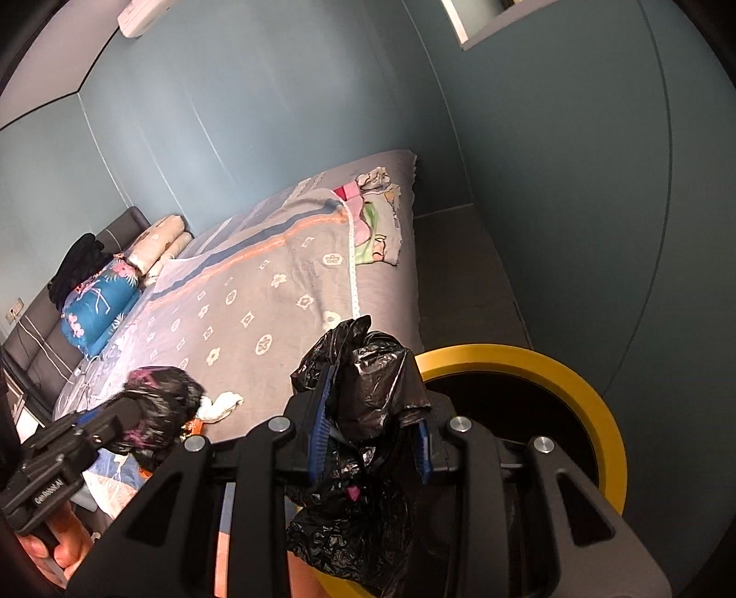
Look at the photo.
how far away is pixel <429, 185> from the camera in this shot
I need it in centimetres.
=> 158.1 centimetres
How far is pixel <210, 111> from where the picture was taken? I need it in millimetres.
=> 1337 millimetres
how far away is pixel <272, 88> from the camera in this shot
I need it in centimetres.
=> 125.0 centimetres
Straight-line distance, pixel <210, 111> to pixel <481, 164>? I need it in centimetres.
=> 168.7 centimetres
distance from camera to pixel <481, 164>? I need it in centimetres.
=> 97.0 centimetres
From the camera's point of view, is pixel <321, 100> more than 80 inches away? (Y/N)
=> N
